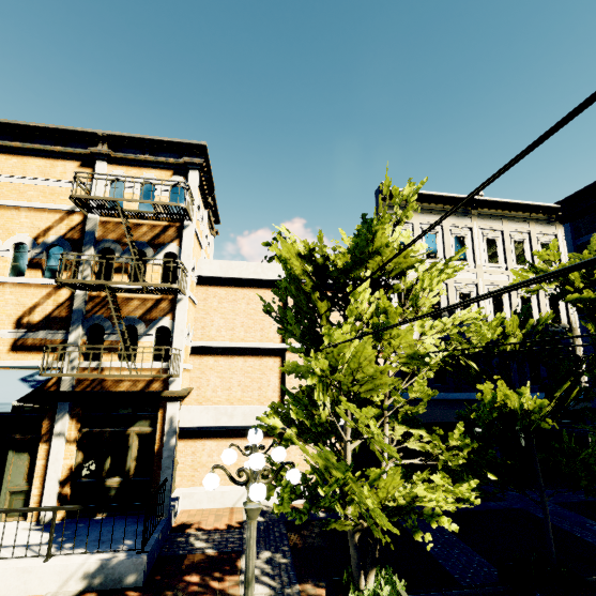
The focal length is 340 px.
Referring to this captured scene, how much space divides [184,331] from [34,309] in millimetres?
4471

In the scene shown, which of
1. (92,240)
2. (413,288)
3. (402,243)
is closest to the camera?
(413,288)

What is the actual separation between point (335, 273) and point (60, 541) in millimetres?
9279

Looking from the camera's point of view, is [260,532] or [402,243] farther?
[402,243]

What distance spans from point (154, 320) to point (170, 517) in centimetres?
588

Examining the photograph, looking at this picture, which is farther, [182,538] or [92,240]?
[92,240]

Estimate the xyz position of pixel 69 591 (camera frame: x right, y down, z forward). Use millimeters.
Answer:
(-4851, 6223, 7406)

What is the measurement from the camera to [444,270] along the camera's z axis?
740 centimetres

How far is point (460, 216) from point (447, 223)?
89 cm

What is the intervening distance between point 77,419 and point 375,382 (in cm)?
914

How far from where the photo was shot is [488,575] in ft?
25.8

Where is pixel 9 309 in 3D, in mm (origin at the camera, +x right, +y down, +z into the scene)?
(-8702, 358, 10598)

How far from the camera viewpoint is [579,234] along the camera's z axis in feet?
45.3

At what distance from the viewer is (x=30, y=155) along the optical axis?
38.3 feet

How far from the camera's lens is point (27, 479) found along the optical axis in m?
9.98

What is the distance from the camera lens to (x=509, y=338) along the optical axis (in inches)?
292

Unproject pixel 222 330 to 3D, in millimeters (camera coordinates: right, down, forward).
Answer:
(-3014, 1283, 13737)

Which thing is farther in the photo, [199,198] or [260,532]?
[199,198]

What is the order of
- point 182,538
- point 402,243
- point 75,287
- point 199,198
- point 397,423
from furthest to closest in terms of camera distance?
point 402,243
point 199,198
point 75,287
point 182,538
point 397,423

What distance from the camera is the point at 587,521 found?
35.2 ft

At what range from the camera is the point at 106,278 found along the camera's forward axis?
11329 mm

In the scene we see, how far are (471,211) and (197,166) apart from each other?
13582mm

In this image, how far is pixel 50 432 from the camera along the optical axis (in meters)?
10.1
